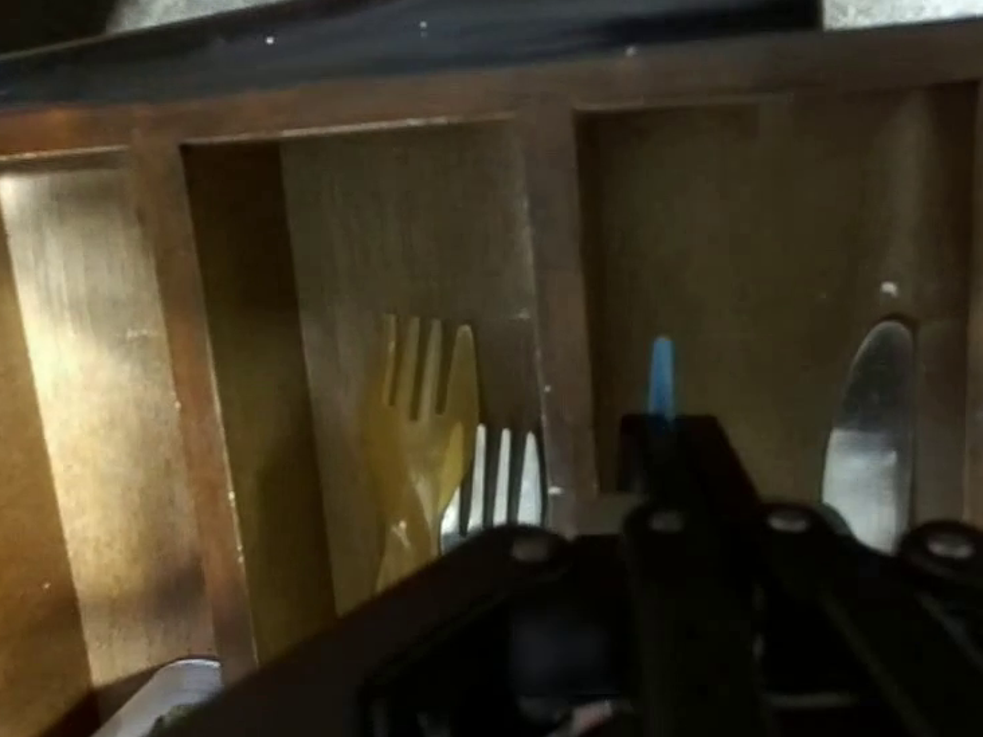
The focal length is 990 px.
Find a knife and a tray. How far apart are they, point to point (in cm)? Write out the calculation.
Knife: at (870, 432), depth: about 19.7 cm
Tray: at (399, 109), depth: about 17.6 cm
Difference in the image plane: about 10.9 cm
Depth difference = 19.7 - 17.6 = 2.1 cm
Total distance = sqrt(difference in the image plane^2 + depth difference^2) = sqrt(10.9^2 + 2.1^2) = 11.1 cm
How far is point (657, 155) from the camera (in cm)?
19.3
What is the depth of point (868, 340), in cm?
19.3
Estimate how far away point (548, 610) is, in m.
0.117
